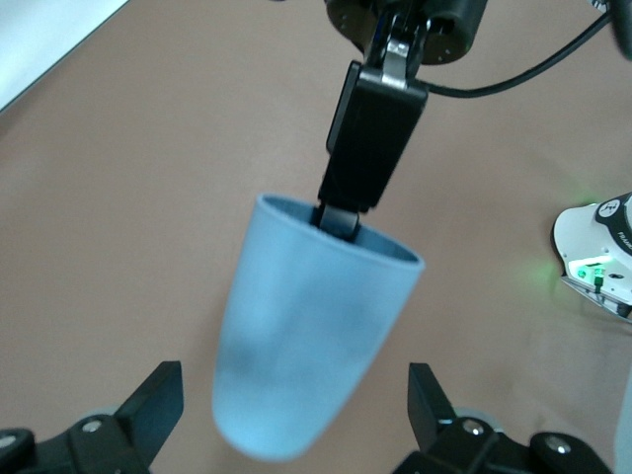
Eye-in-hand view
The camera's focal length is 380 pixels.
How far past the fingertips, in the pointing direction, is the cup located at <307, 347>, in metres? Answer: It's 0.09 m.
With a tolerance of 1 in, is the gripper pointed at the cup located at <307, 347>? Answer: Yes
